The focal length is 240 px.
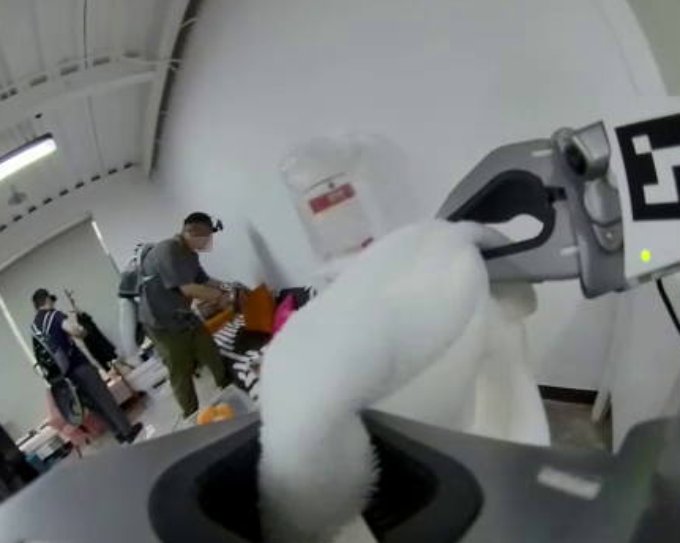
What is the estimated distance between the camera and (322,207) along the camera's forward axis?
87.7 centimetres

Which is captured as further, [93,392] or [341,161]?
[93,392]

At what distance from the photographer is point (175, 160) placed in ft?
6.779

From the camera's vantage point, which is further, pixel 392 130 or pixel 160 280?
pixel 160 280

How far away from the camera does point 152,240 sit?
8.406 feet

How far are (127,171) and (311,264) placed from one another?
10.313 feet

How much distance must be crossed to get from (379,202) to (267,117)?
30.36 inches

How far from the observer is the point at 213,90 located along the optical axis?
4.099 ft

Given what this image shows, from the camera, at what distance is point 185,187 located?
219.1cm

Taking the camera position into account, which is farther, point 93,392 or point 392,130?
point 93,392

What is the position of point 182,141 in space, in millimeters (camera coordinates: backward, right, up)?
(-1802, -1428, 1279)

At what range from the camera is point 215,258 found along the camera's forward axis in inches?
98.44

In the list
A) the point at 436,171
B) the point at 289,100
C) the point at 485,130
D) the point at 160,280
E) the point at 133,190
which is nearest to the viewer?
the point at 485,130

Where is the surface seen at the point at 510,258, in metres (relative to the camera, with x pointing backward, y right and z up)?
(-0.149, 0.117, 0.011)

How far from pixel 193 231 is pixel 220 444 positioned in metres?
1.727

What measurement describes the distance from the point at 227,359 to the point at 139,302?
0.774 meters

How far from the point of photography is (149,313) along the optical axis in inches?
48.03

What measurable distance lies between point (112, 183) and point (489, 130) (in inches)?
152.36

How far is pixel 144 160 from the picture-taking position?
227.2cm

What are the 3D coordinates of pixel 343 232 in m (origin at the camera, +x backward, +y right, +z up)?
(-0.929, 0.014, 0.152)

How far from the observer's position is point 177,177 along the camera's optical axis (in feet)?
7.280

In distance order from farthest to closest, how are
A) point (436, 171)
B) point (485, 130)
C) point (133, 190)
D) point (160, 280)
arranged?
1. point (133, 190)
2. point (160, 280)
3. point (436, 171)
4. point (485, 130)

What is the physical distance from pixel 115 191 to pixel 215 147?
2.156 meters
